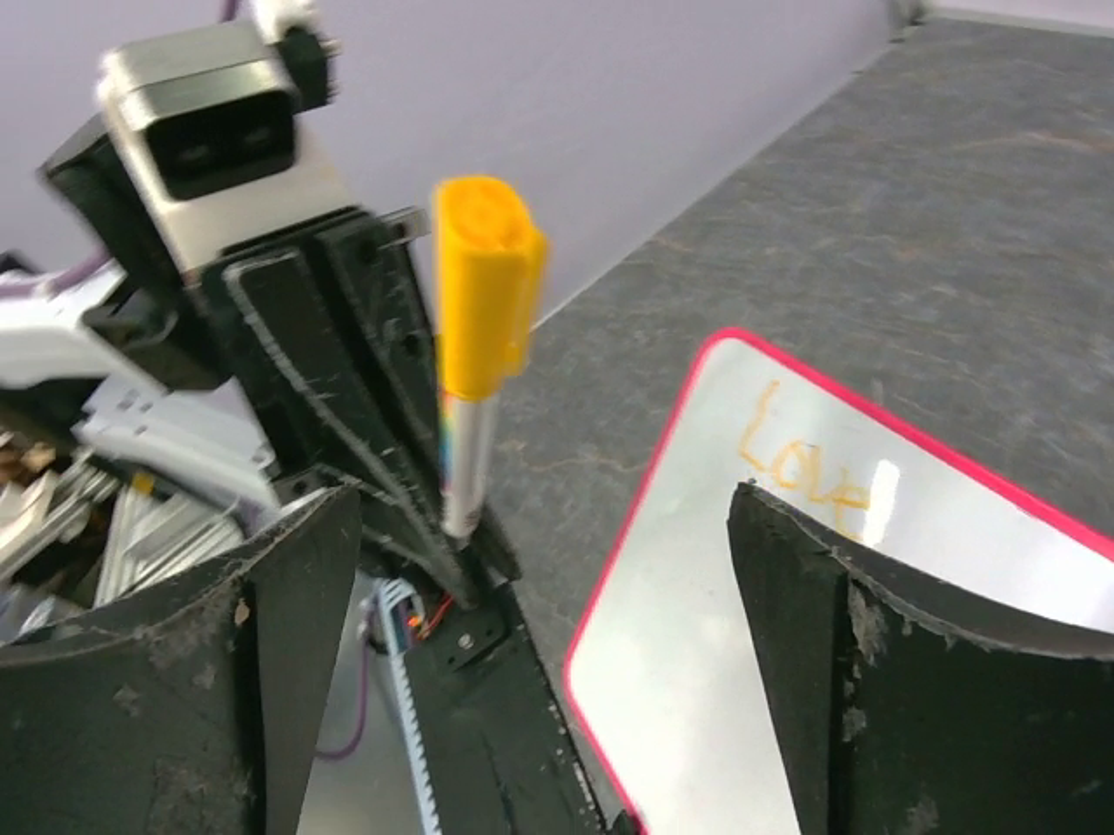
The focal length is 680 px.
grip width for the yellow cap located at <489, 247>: 15 mm
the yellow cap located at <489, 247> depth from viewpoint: 87 mm
